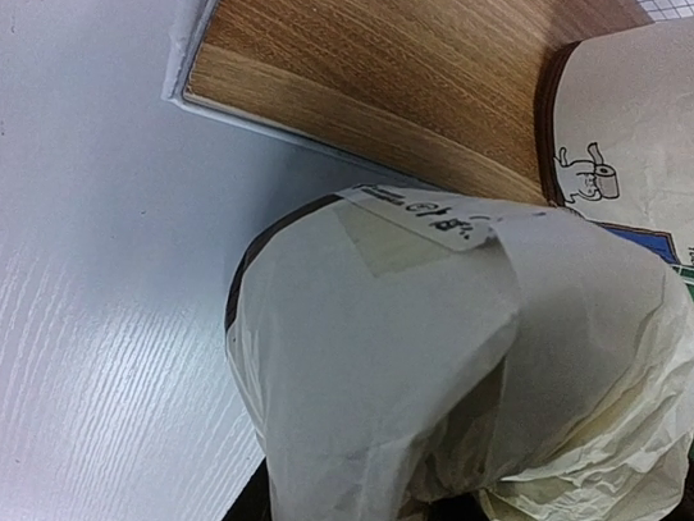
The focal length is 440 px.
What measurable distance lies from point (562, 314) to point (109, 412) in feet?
0.567

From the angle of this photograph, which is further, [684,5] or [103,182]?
[684,5]

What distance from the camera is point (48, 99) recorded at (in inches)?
4.91

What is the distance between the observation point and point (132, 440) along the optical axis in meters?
0.163

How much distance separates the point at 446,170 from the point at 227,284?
0.104 meters

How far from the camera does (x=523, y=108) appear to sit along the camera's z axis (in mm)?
196

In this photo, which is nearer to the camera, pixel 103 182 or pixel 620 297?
pixel 620 297

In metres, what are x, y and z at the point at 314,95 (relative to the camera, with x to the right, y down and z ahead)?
(-0.012, -0.061, 0.155)

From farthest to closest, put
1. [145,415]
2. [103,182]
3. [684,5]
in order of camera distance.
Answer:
[684,5], [145,415], [103,182]

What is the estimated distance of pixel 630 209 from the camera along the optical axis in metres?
0.165

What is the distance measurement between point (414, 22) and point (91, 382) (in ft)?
0.656

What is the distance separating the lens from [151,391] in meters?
0.163

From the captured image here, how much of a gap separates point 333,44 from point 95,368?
0.158 m

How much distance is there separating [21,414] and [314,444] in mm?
158

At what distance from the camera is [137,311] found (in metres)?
0.155

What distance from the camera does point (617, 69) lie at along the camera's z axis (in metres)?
0.152

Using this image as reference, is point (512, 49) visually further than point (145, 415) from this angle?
Yes

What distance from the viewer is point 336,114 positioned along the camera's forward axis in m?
0.160

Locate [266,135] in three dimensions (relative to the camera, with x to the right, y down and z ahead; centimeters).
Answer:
(-3.1, -4.8, 16.2)

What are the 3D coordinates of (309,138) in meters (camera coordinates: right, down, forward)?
(-0.015, -0.047, 0.163)

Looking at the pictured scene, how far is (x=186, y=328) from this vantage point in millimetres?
165

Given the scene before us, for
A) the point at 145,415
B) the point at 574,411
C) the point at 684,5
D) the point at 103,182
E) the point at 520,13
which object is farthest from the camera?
the point at 684,5
